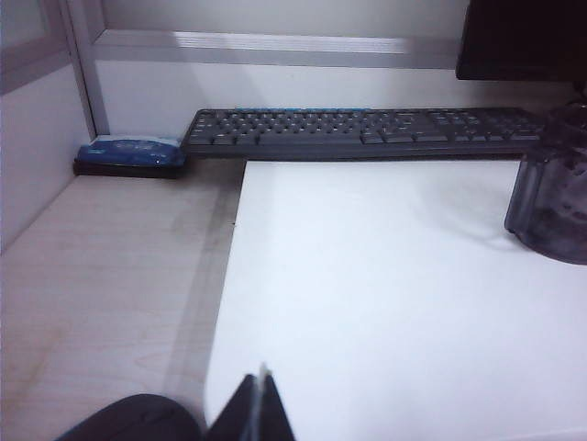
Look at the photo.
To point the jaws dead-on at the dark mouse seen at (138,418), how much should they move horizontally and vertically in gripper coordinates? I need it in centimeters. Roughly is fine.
To line the gripper up with the dark mouse seen at (138,418) in its own frame, it should move 8 cm to the left and 12 cm down.
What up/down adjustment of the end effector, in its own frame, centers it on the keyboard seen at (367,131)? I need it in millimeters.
For the arm to point straight at the keyboard seen at (367,131), its up/down shift in the tool frame is 61 mm down.
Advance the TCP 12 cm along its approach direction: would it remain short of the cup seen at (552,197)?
Yes
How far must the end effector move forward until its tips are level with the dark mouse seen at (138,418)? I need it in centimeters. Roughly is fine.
Approximately 8 cm.
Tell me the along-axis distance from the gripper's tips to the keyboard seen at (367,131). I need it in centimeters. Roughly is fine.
40 cm forward.
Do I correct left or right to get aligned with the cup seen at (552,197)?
Should be right.
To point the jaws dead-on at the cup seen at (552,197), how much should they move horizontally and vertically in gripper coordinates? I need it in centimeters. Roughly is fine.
In the end effector's frame, pointing the fingers straight at the cup seen at (552,197) calls for a shift of 19 cm to the right and 5 cm down.
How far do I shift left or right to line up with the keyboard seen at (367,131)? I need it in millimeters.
Best guess: 80 mm to the right.
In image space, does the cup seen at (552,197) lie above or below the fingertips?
The cup seen at (552,197) appears above the fingertips in the camera image.
